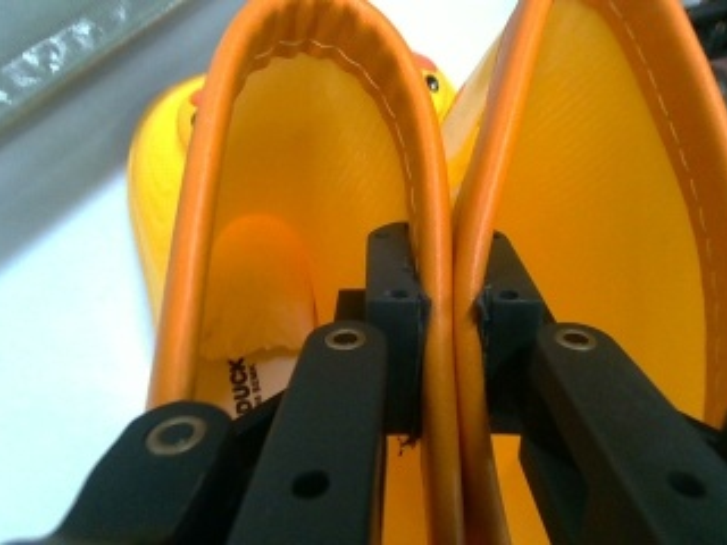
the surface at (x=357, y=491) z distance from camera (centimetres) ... 5
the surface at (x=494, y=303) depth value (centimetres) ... 8
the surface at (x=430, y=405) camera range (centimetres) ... 8
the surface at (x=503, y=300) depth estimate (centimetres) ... 8
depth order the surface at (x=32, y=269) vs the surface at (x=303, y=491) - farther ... surface at (x=32, y=269)
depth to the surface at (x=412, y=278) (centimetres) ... 9
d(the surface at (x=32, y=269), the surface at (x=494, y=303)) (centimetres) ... 23
